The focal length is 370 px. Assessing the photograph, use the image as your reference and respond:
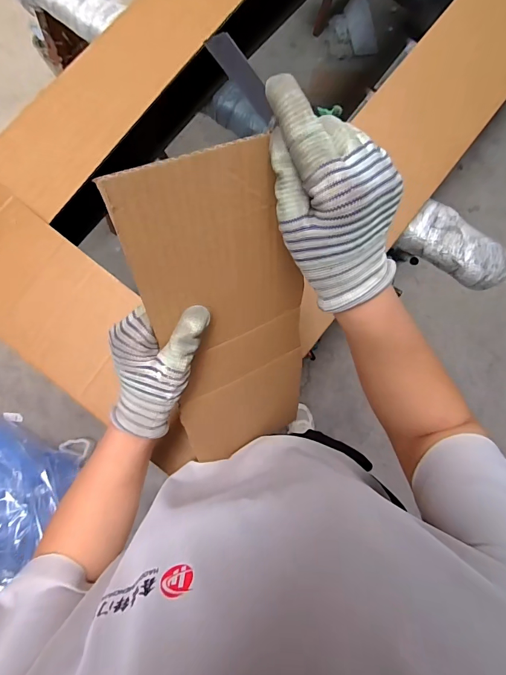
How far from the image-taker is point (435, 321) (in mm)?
1523

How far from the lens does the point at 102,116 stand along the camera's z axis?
567mm

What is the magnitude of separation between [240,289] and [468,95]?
585mm

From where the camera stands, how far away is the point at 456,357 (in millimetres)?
1520

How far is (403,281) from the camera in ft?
5.04

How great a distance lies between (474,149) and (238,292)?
1.74 m

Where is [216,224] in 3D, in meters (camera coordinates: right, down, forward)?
(-0.026, -0.079, 0.257)

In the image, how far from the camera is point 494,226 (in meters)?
1.59

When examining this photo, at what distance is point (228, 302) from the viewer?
0.31m

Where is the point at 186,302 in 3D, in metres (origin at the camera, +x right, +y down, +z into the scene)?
(-0.052, -0.027, 0.290)

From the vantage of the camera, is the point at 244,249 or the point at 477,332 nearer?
the point at 244,249

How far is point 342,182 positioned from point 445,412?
0.22 m

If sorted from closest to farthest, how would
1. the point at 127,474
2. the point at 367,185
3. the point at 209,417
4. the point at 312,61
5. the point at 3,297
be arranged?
the point at 367,185 → the point at 127,474 → the point at 209,417 → the point at 3,297 → the point at 312,61

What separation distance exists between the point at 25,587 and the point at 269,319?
12.02 inches

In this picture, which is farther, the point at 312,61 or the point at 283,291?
the point at 312,61

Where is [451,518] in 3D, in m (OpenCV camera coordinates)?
(0.148, 0.136, 0.275)

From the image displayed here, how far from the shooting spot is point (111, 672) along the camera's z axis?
0.20m

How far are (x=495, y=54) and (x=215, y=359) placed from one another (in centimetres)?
69.9

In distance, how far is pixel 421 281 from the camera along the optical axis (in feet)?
4.94

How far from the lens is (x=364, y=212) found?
211mm

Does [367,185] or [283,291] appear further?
[283,291]

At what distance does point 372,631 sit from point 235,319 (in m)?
0.23

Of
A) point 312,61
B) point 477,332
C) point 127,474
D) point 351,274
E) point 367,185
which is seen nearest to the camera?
point 367,185
